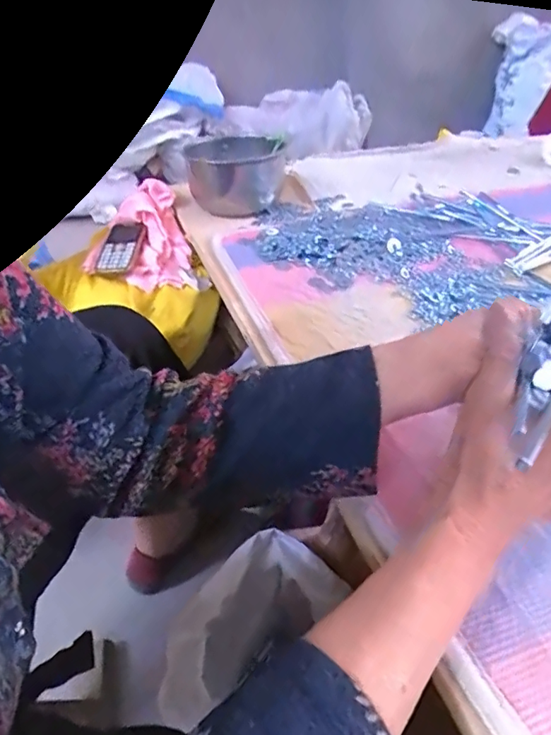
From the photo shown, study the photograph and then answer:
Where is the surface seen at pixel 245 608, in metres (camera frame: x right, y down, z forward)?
(-0.039, 0.311, 0.655)

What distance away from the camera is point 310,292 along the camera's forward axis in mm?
595

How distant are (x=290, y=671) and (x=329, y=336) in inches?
13.36

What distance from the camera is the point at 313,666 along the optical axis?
0.232 m

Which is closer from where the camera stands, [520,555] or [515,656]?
[515,656]

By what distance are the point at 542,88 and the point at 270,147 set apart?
1.382 metres

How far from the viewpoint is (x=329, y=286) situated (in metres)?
0.603

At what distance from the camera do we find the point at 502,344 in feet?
0.937

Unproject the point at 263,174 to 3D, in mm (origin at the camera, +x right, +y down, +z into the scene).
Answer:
(-18, -289, 763)

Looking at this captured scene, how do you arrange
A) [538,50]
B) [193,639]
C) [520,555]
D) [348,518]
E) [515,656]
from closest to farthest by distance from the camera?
1. [515,656]
2. [520,555]
3. [348,518]
4. [193,639]
5. [538,50]

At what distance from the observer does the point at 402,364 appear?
1.124ft

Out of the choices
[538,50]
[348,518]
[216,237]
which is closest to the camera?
[348,518]

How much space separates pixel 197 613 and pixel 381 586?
438 mm

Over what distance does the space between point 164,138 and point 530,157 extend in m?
1.598

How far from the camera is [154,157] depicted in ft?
7.031

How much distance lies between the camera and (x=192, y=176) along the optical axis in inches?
31.01

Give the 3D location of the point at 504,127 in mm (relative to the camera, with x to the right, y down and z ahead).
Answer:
(873, -916, 1942)

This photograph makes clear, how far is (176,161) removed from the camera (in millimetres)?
2092

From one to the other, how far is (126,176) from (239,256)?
169.3 cm

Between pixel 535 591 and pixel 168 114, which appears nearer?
pixel 535 591

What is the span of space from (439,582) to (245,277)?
43.8 cm

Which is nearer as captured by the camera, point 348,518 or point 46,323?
point 46,323

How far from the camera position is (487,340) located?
11.57 inches
